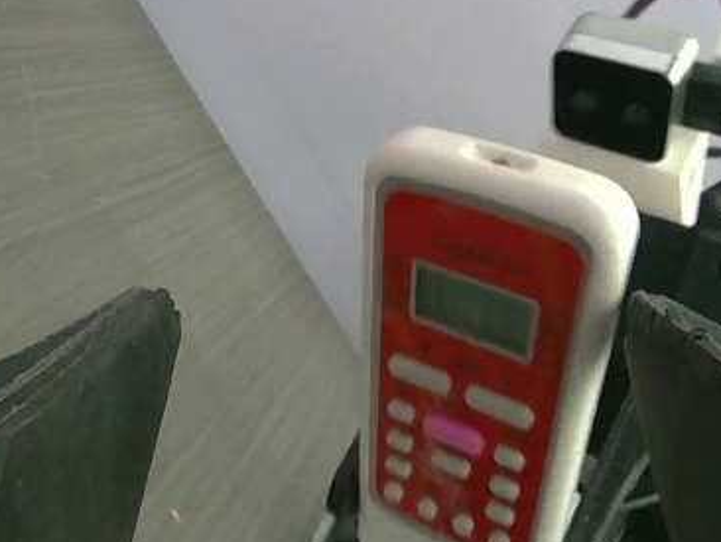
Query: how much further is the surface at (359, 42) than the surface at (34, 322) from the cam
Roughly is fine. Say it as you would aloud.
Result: thirty-one centimetres
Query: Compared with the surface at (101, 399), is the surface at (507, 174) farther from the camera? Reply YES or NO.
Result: YES
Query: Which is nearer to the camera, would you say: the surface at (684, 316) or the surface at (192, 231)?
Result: the surface at (684, 316)
